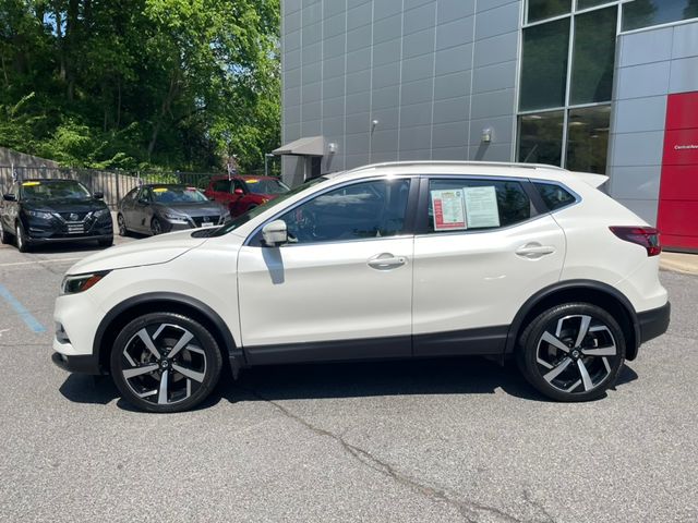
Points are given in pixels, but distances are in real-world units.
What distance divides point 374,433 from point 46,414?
2.30 meters

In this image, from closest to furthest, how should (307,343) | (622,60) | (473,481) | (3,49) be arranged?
1. (473,481)
2. (307,343)
3. (622,60)
4. (3,49)

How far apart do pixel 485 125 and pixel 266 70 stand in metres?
18.1

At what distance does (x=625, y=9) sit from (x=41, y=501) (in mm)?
14435

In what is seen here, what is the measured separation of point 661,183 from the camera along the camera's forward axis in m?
12.1

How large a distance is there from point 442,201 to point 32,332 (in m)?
4.56

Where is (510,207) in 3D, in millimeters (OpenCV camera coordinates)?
(1183, -394, 3922)

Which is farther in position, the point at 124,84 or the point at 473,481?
the point at 124,84

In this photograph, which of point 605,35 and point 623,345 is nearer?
point 623,345

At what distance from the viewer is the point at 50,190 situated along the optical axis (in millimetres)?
12242

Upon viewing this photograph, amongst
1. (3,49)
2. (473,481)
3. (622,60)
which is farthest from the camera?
(3,49)

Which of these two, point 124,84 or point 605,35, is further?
point 124,84

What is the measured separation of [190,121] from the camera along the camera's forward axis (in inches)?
1384

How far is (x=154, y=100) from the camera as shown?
3095 centimetres

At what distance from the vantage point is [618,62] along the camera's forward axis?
1247cm

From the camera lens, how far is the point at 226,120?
3125 centimetres

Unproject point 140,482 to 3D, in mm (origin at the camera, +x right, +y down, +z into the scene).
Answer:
(-1139, 1204, 2928)

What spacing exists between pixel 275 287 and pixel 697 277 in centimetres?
858

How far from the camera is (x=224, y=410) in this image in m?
3.81

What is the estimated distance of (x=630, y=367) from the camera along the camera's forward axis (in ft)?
15.4

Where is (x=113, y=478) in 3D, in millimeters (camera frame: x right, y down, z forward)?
(-1294, 1198, 2957)

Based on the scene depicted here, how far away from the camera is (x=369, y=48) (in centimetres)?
2016

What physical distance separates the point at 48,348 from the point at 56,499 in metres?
2.80
